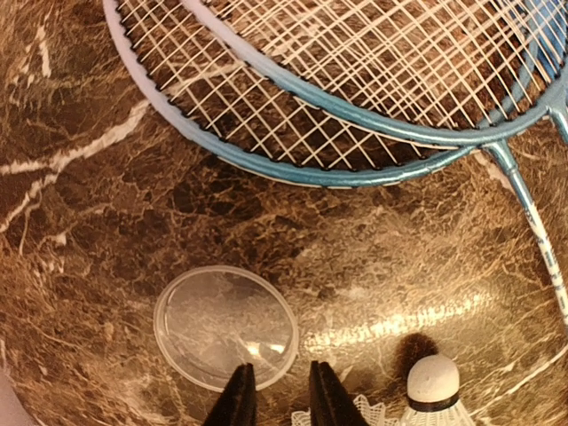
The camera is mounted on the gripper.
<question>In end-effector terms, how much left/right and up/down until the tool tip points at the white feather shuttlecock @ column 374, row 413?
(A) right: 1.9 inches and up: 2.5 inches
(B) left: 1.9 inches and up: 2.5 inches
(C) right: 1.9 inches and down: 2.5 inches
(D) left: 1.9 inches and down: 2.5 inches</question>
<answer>C</answer>
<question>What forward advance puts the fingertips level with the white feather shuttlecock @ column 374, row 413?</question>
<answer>0.6 inches</answer>
